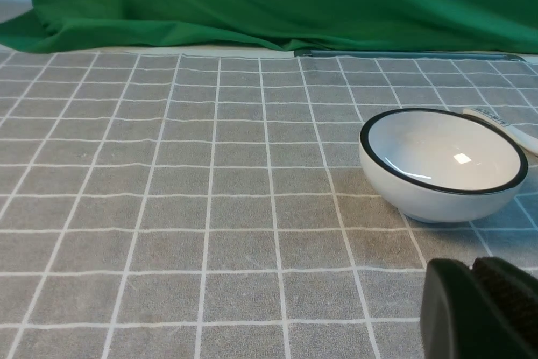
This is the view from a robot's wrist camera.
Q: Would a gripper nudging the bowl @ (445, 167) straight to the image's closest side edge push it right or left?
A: Right.
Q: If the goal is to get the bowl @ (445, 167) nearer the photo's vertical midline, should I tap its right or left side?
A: Right.
